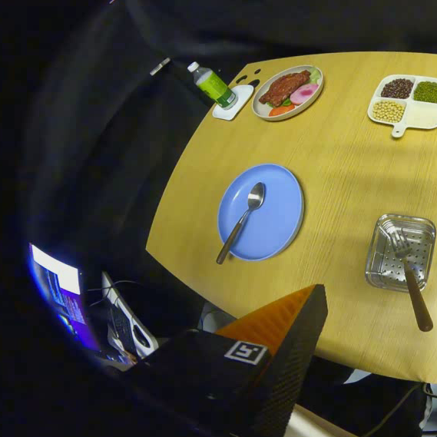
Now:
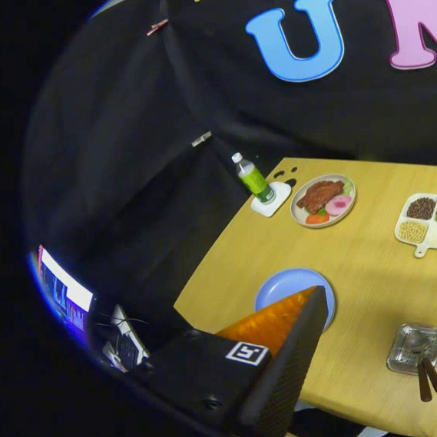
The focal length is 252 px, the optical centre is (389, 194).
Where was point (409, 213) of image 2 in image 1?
[384, 94]
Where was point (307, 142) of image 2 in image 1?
[270, 43]
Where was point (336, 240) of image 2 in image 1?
[303, 128]
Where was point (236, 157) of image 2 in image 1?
[192, 65]
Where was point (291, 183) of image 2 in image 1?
[254, 83]
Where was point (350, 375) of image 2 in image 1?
[328, 284]
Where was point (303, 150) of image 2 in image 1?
[267, 51]
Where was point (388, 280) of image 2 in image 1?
[363, 167]
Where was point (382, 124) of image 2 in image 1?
[352, 11]
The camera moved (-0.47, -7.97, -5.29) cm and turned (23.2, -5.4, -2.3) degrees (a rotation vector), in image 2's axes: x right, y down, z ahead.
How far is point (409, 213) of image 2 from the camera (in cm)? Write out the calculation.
In image 1: (384, 94)
Lens distortion: too large to triangulate
Estimated depth ≈ 61.6 cm
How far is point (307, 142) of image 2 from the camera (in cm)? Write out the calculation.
In image 1: (270, 43)
Lens distortion: too large to triangulate
Estimated depth ≈ 90.3 cm
